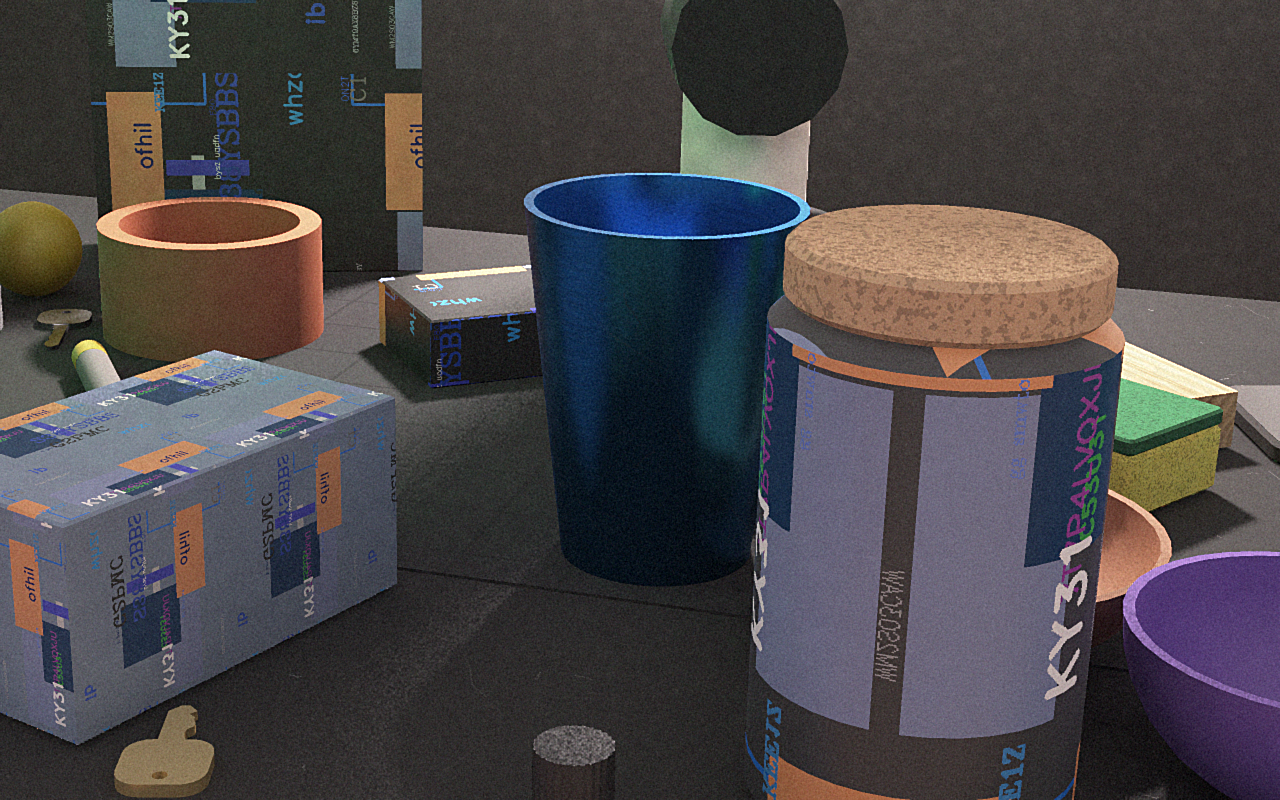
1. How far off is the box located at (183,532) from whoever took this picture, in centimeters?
The camera is separated from the box located at (183,532) by 53.3cm.
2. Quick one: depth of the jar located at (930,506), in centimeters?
The depth at the jar located at (930,506) is 43.7cm.
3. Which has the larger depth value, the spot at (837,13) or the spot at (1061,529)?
Of the spot at (837,13) and the spot at (1061,529), the camera is farther from the spot at (837,13).
